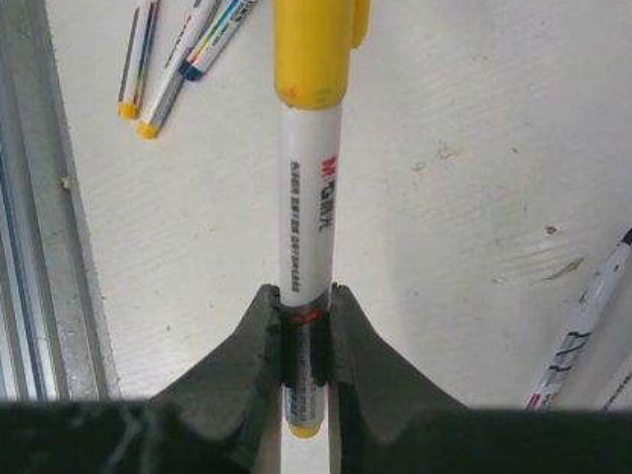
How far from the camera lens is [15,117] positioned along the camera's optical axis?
36.6 centimetres

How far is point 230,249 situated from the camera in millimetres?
294

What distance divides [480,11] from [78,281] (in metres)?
0.256

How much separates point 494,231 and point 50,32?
28.6cm

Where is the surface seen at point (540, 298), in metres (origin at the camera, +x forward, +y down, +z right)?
(0.235, 0.024, 0.089)

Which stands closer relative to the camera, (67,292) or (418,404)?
(418,404)

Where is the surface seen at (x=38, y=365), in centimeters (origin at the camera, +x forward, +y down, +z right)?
(34.8, 7.6, -16.4)

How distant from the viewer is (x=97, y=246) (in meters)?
0.328

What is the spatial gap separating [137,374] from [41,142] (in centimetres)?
15.5

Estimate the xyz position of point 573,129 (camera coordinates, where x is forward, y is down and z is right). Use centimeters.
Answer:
(23.3, -4.2, 10.2)

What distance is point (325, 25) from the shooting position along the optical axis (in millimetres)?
78

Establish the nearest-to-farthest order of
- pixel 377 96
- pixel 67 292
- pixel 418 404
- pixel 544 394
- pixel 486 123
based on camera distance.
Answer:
pixel 418 404 → pixel 544 394 → pixel 486 123 → pixel 377 96 → pixel 67 292

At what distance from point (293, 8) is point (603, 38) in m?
0.198

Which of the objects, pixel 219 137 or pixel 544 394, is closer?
pixel 544 394

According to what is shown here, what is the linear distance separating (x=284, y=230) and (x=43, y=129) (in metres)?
0.304

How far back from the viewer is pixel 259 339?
0.106m

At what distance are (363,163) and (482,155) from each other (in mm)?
52

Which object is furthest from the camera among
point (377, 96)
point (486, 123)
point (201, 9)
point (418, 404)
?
point (201, 9)

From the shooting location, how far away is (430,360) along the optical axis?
251 mm

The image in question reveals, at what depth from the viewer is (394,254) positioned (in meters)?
0.260

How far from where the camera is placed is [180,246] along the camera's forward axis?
0.306 meters

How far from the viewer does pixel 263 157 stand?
0.289 metres

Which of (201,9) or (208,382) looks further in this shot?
(201,9)
